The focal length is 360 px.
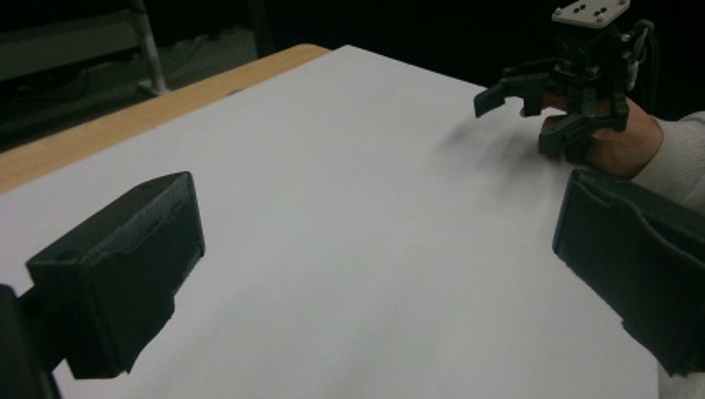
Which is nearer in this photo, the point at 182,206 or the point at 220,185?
the point at 182,206

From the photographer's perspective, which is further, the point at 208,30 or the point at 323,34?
the point at 208,30

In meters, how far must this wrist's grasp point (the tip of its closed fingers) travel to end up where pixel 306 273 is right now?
0.18

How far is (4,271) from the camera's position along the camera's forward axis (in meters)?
0.25

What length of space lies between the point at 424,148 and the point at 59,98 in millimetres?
1957

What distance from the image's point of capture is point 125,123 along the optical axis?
44.3 centimetres

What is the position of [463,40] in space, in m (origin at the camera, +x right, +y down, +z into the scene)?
(0.295, -0.424, 0.958)

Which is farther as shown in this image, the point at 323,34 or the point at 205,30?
the point at 205,30

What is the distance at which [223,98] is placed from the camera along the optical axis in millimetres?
513

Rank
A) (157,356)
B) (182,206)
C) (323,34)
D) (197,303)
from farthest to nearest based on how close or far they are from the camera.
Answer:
(323,34), (197,303), (157,356), (182,206)

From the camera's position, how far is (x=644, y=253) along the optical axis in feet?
0.21

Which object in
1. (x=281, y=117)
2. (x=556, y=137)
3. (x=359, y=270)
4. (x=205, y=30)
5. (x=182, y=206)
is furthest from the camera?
(x=205, y=30)

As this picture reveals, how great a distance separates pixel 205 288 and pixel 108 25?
1704 millimetres

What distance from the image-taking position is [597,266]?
0.245 ft

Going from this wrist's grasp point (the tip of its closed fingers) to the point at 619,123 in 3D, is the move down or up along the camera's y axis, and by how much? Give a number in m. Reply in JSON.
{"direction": "up", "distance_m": 0.070}

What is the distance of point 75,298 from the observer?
0.180 ft

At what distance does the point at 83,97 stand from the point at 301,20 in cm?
115.7

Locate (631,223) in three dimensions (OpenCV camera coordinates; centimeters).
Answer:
(5.2, 0.4, 6.7)

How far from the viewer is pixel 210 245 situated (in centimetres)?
29.0

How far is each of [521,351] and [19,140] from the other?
187.9 centimetres

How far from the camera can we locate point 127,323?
6.2 centimetres

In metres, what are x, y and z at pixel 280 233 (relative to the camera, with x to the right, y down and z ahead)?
(-0.062, 0.029, 0.308)

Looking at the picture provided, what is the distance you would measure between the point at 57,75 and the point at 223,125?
6.241ft

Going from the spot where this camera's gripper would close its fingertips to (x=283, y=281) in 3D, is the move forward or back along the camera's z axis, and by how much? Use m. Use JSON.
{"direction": "forward", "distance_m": 0.160}

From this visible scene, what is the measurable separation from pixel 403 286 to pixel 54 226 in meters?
0.28

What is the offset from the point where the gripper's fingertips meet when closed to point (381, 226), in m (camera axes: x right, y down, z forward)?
(0.016, 0.022, 0.214)

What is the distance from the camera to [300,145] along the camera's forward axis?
411 millimetres
